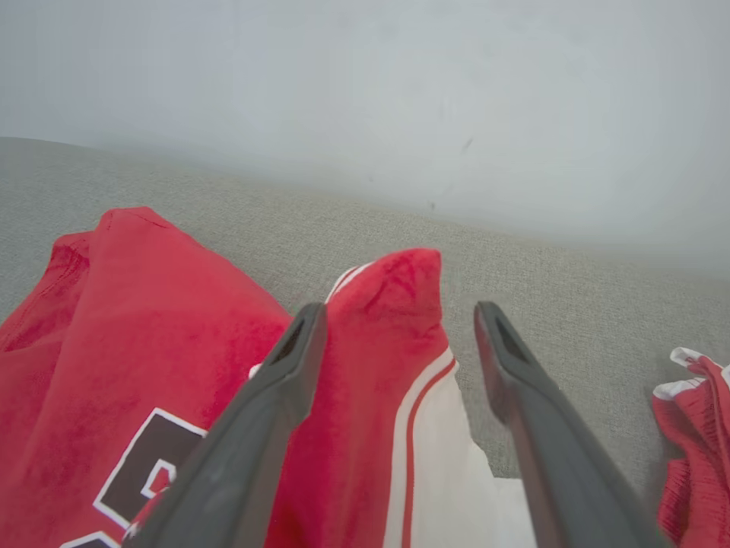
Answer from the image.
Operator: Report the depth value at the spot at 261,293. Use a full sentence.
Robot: From the lens, the spot at 261,293 is about 210mm away.
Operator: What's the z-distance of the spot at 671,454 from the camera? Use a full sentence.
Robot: The camera's distance to the spot at 671,454 comes out to 181mm.
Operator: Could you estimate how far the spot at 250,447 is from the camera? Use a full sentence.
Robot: Measured from the camera, the spot at 250,447 is 68mm away.
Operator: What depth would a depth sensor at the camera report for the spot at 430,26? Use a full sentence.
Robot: The range from the camera to the spot at 430,26 is 336mm.
